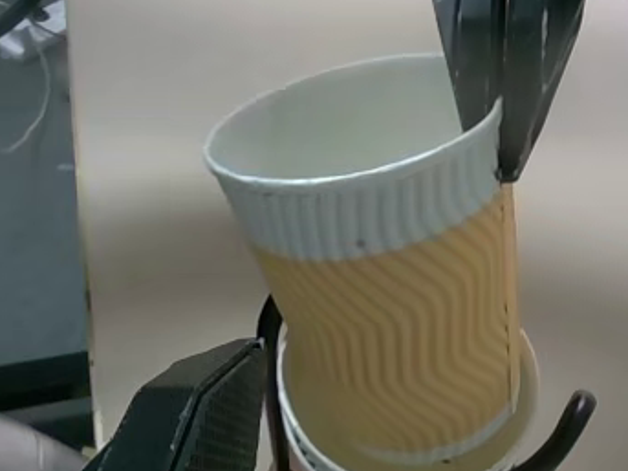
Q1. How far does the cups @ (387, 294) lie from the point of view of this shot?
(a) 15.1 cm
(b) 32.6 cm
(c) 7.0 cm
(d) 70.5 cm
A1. a

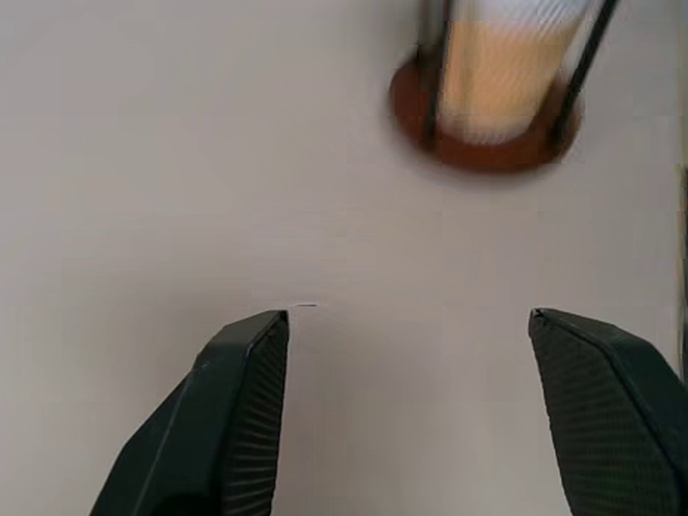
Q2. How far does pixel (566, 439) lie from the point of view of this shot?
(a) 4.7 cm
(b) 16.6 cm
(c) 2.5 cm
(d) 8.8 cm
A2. d

